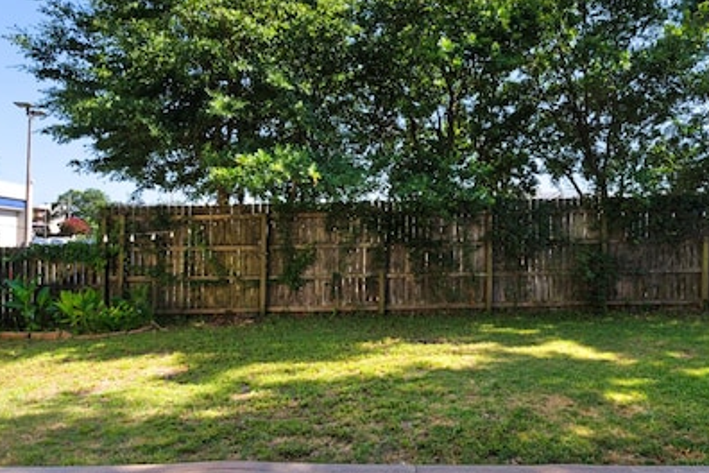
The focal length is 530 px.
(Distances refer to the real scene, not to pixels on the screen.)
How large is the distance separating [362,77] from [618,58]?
12.2 ft

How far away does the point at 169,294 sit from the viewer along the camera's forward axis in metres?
8.29

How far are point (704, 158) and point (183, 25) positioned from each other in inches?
305

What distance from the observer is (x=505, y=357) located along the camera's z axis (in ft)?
17.3

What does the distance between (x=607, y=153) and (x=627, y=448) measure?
20.5ft

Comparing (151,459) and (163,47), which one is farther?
(163,47)

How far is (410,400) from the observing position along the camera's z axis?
393cm

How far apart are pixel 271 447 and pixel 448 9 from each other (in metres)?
6.45

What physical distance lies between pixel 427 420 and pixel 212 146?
601 cm

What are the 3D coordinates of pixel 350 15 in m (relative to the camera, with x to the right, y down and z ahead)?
(-0.04, -3.25, 7.93)

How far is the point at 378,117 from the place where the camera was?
8749 millimetres

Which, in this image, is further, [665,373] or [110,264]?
[110,264]

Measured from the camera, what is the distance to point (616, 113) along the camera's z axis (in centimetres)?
790

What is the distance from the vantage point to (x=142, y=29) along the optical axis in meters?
7.18

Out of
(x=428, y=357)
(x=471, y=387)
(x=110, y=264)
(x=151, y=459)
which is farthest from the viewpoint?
(x=110, y=264)

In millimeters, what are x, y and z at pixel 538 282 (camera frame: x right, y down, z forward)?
(2904, 726, 8117)

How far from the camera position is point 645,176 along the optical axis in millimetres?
7506

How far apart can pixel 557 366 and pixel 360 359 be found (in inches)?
76.0

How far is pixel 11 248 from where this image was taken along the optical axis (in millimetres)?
8285

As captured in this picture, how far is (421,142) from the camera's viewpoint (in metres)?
8.61

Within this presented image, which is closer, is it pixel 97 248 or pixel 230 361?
pixel 230 361

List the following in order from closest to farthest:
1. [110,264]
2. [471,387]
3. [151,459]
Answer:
1. [151,459]
2. [471,387]
3. [110,264]

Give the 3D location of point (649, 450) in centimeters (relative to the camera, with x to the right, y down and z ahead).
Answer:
(172, 125, 293)
